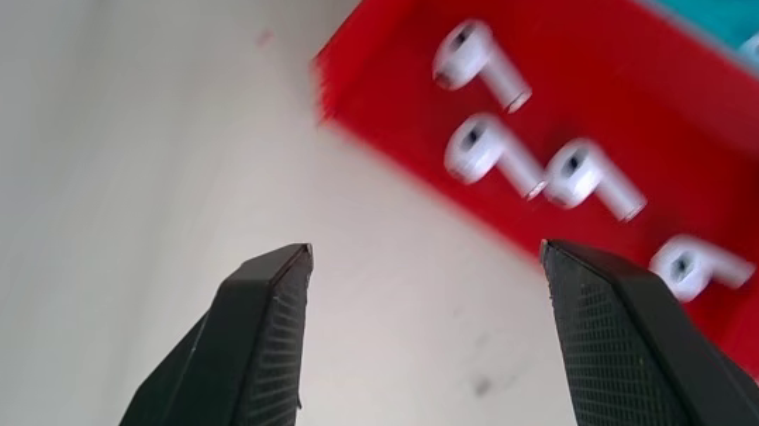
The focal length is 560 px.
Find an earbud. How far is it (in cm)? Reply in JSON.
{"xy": [469, 54], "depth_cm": 17.3}
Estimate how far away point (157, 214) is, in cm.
18.0
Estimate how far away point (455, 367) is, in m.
0.17
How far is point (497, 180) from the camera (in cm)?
18.2
